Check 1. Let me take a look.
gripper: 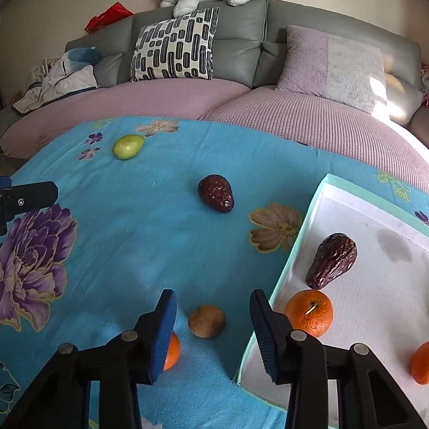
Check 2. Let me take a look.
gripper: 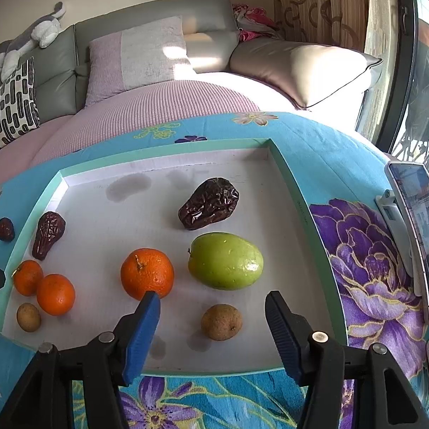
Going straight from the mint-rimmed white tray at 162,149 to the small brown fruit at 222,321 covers 0.205 m.
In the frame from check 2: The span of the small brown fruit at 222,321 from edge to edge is 0.027 m.
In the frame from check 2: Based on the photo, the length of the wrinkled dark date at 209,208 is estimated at 0.054 m.
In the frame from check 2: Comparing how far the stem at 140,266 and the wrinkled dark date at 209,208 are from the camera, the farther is the wrinkled dark date.
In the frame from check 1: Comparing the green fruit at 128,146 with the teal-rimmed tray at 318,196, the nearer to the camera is the teal-rimmed tray.
